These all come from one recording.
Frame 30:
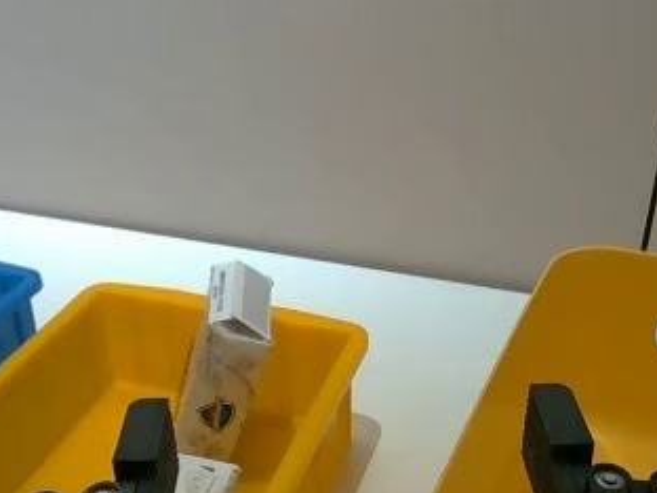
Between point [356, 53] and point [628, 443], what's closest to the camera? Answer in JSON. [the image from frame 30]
{"answer": "point [628, 443]"}

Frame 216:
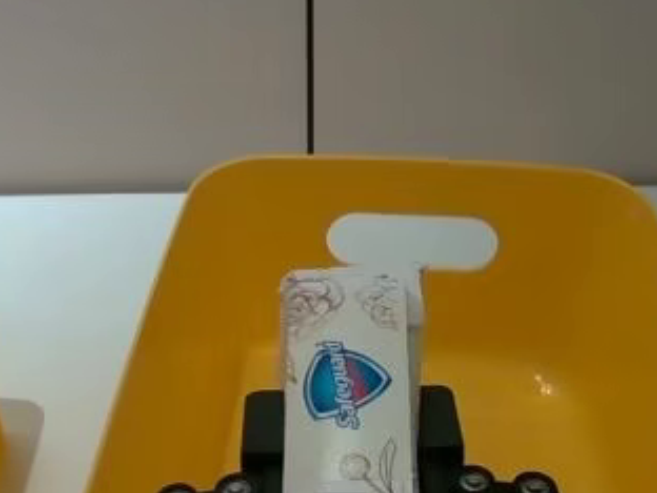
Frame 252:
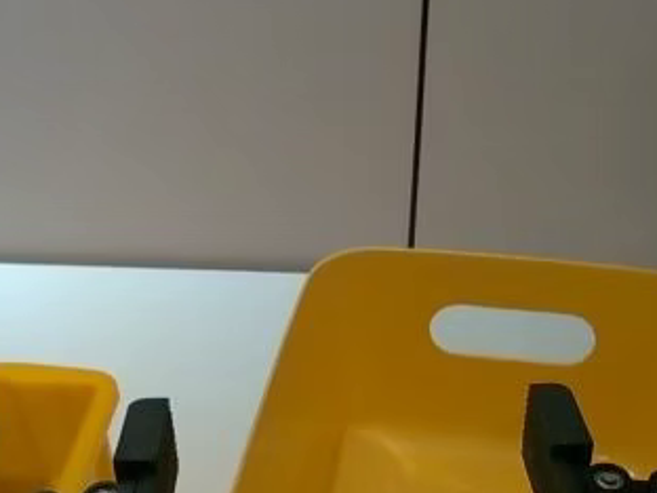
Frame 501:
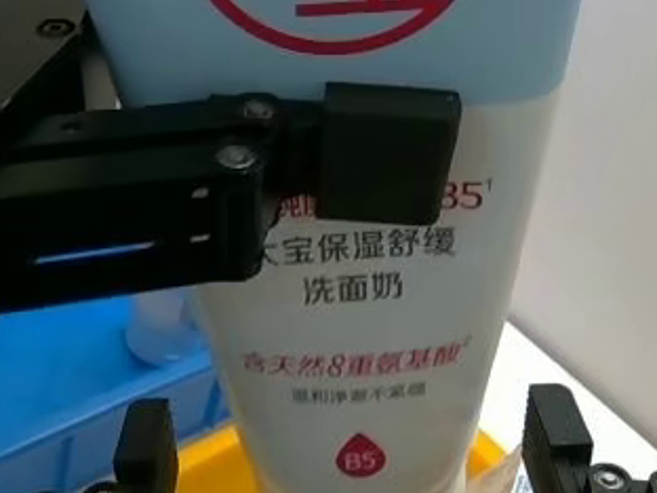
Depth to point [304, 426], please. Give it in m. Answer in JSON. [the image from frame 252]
{"answer_m": 0.388}

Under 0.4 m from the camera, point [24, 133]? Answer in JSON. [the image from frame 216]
{"answer": false}

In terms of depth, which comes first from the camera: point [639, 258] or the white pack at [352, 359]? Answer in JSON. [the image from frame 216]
{"answer": "white pack at [352, 359]"}

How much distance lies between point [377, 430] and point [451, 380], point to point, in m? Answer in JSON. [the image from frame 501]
{"answer_m": 0.016}

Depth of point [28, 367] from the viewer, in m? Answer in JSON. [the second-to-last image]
{"answer_m": 0.401}

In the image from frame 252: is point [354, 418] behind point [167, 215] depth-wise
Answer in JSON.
{"answer": false}

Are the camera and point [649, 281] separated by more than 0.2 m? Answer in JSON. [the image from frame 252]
{"answer": true}

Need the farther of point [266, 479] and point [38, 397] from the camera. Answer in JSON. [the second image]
{"answer": "point [38, 397]"}

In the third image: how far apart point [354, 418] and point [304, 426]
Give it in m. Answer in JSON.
{"answer_m": 0.073}

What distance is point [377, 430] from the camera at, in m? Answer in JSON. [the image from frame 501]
{"answer_m": 0.143}

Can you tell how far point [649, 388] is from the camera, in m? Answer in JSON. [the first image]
{"answer_m": 0.470}

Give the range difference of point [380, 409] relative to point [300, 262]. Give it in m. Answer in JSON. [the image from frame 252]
{"answer_m": -0.150}

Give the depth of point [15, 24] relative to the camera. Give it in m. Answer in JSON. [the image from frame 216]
{"answer_m": 0.491}

